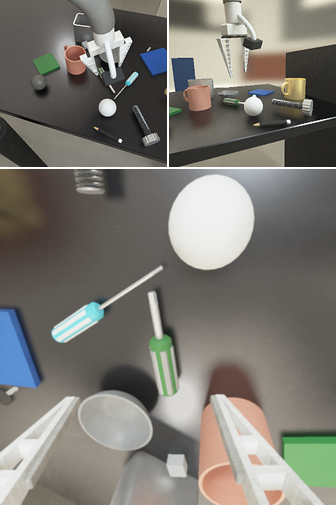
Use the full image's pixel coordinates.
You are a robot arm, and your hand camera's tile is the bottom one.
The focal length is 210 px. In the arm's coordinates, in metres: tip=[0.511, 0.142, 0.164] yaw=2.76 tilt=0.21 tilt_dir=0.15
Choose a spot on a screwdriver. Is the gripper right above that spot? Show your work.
Screwdriver: pixel (163, 354)
Where the gripper would land: (176, 314)
Gap right in the image ~ -0.009 m
Gap up in the image ~ -0.033 m
Image right, in the arm's axes = (cos(yaw), sin(yaw)) = (cos(2.76), sin(2.76)) = (-0.928, 0.372)
Image up, in the arm's axes = (-sin(yaw), cos(yaw)) = (-0.372, -0.928)
Move = gap right * image right + gap up * image up = -0.009 * (-0.928, 0.372) + (-0.033) * (-0.372, -0.928) = (0.021, 0.027) m
Goal = tip + move = (0.511, 0.142) + (0.021, 0.027) = (0.532, 0.169) m
Length of the move = sqrt(0.021**2 + 0.027**2) = 0.034 m
Lined up (within 0.02 m)? 0.034 >= 0.02, so no
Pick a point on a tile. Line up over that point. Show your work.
Tile: pixel (311, 459)
Where the gripper would land: (176, 314)
Gap right in the image ~ 0.167 m
Gap up in the image ~ -0.171 m
Image right, in the arm's axes = (cos(yaw), sin(yaw)) = (cos(2.76), sin(2.76)) = (-0.928, 0.372)
Image up, in the arm's axes = (-sin(yaw), cos(yaw)) = (-0.372, -0.928)
Move = gap right * image right + gap up * image up = 0.167 * (-0.928, 0.372) + (-0.171) * (-0.372, -0.928) = (-0.091, 0.221) m
Goal = tip + move = (0.511, 0.142) + (-0.091, 0.221) = (0.420, 0.363) m
Length of the move = sqrt((-0.091)**2 + 0.221**2) = 0.239 m
Lined up to begin with (within 0.02 m)? 0.239 >= 0.02, so no
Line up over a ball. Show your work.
Ball: pixel (211, 221)
Where the gripper would land: (176, 314)
Gap right in the image ~ 0.026 m
Gap up in the image ~ 0.078 m
Image right, in the arm's axes = (cos(yaw), sin(yaw)) = (cos(2.76), sin(2.76)) = (-0.928, 0.372)
Image up, in the arm's axes = (-sin(yaw), cos(yaw)) = (-0.372, -0.928)
Move = gap right * image right + gap up * image up = 0.026 * (-0.928, 0.372) + 0.078 * (-0.372, -0.928) = (-0.053, -0.063) m
Goal = tip + move = (0.511, 0.142) + (-0.053, -0.063) = (0.458, 0.079) m
Length of the move = sqrt((-0.053)**2 + (-0.063)**2) = 0.082 m
Lined up to begin with (within 0.02 m)? 0.082 >= 0.02, so no
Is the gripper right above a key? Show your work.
Key: pixel (7, 395)
Where the gripper would land: (176, 314)
Gap right in the image ~ -0.241 m
Gap up in the image ~ -0.139 m
Image right, in the arm's axes = (cos(yaw), sin(yaw)) = (cos(2.76), sin(2.76)) = (-0.928, 0.372)
Image up, in the arm's axes = (-sin(yaw), cos(yaw)) = (-0.372, -0.928)
Move = gap right * image right + gap up * image up = -0.241 * (-0.928, 0.372) + (-0.139) * (-0.372, -0.928) = (0.275, 0.039) m
Goal = tip + move = (0.511, 0.142) + (0.275, 0.039) = (0.786, 0.181) m
Length of the move = sqrt(0.275**2 + 0.039**2) = 0.278 m
Lined up (within 0.02 m)? 0.278 >= 0.02, so no
